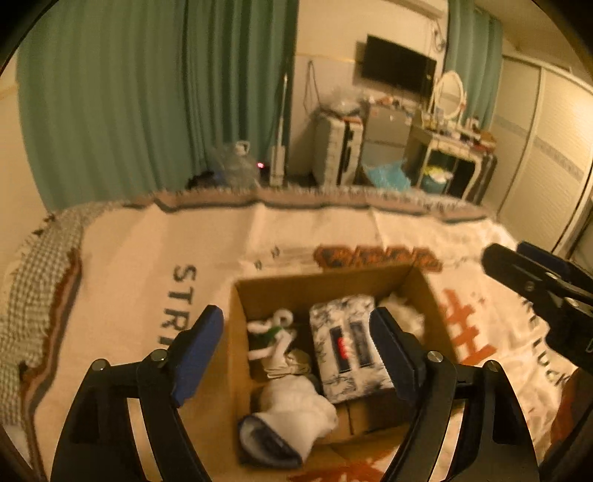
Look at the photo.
In terms of depth, which comes first from the camera: pixel <367, 158> or pixel <396, 215>?

pixel <396, 215>

For this image, determine the depth of pixel <232, 426>. [cm] Leave out the unit.

12.9

what depth is pixel <413, 248> at
[cm] Leave out the unit.

40.6

